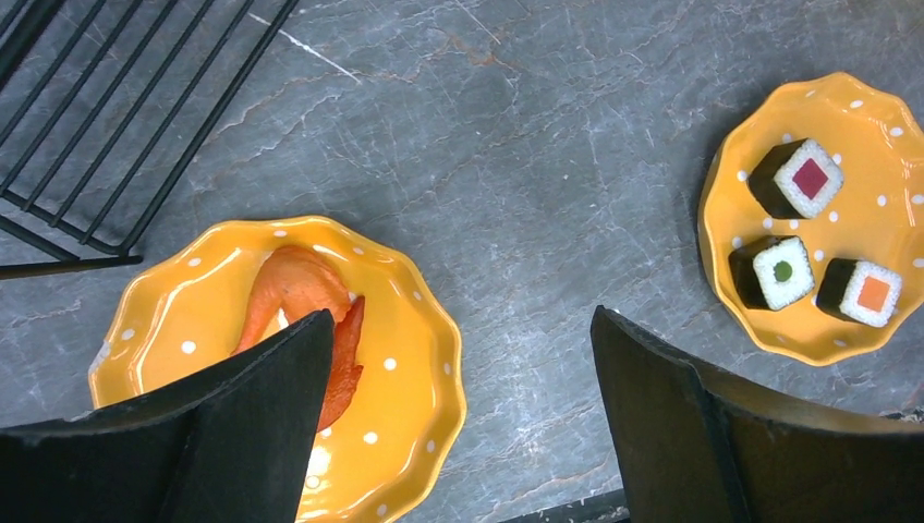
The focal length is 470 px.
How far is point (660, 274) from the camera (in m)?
0.320
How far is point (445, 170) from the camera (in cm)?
28.8
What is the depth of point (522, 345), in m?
0.304
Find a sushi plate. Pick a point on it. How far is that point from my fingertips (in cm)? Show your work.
Where the fingertips would meet: pixel (462, 323), depth ≈ 14.9 cm
Sushi plate: pixel (833, 109), depth ≈ 32.6 cm
Forward = object depth − fingertip depth = 32.6 − 14.9 = 17.7 cm
Right of the fingertips ≈ 25.8 cm
Down from the fingertips ≈ -12.7 cm
Straight-line distance = √(forward² + right² + down²) = √(17.7² + 25.8² + (-12.7)²) = 33.8 cm
